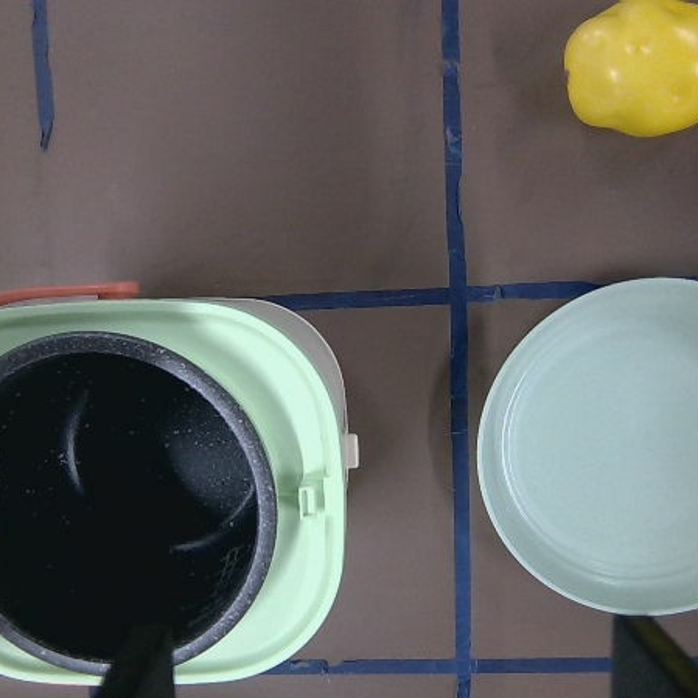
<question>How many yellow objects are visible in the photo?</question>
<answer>One</answer>
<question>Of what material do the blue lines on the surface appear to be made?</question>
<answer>Adhesive tape</answer>
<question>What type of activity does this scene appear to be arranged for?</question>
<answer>Possibly a kitchen pick-and-place task</answer>
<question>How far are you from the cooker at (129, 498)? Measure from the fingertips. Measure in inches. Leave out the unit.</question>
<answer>10.1</answer>
